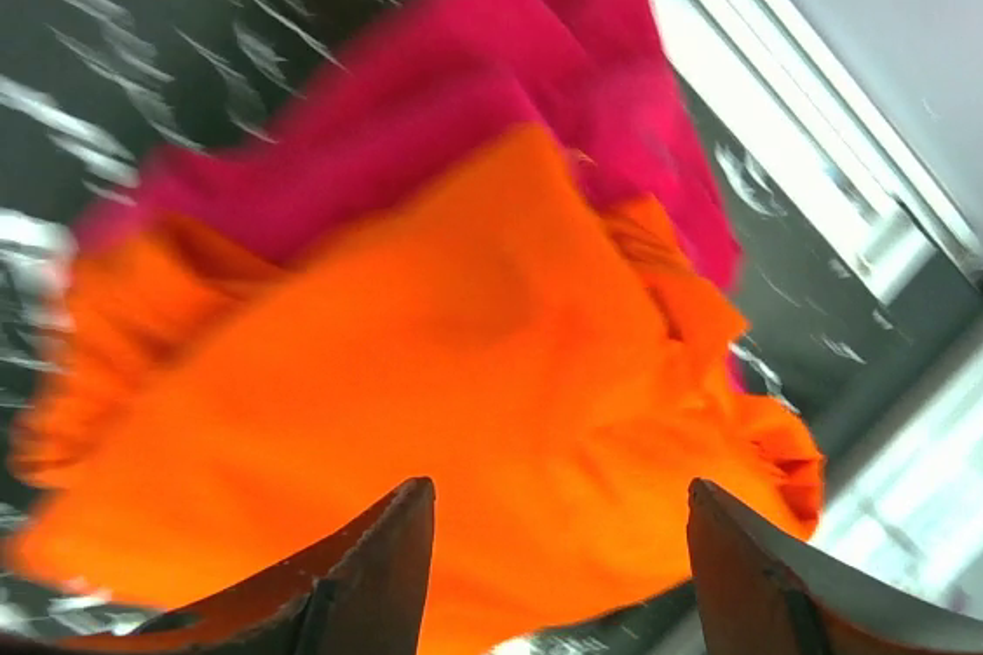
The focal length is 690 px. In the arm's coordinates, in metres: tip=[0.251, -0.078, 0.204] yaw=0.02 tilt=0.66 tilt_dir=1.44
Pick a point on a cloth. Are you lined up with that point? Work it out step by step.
Cloth: at (481, 58)
Where the gripper would land if it went straight down: (516, 360)
Gap right in the image: about -0.012 m
Gap up in the image: about 0.130 m
Image right, in the arm's axes = (cos(yaw), sin(yaw)) = (cos(0.02), sin(0.02)) = (1.000, 0.020)
Image up, in the arm's axes = (-sin(yaw), cos(yaw)) = (-0.020, 1.000)
Move = gap right * image right + gap up * image up = -0.012 * (1.000, 0.020) + 0.130 * (-0.020, 1.000) = (-0.015, 0.130) m
Target = tip + move = (0.251, -0.078) + (-0.015, 0.130) = (0.236, 0.052) m
Length of the move = sqrt((-0.015)^2 + 0.130^2) = 0.131 m
Lined up (within 0.02 m)? 0.131 >= 0.02, so no
